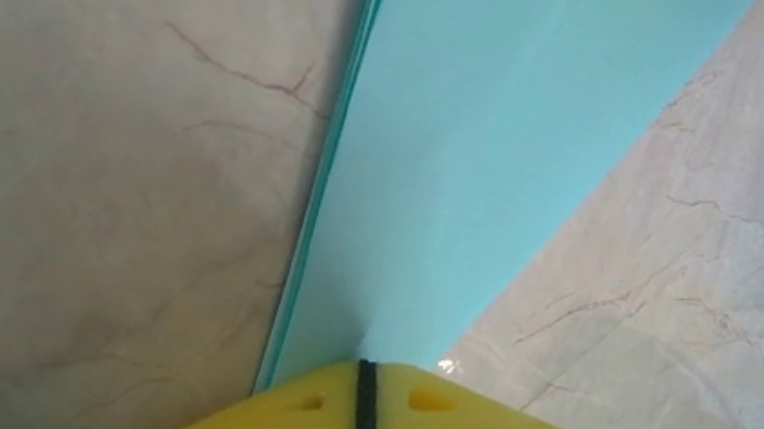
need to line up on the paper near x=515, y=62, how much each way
right: 21 millimetres and up: 38 millimetres
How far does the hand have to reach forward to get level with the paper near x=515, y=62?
approximately 25 millimetres
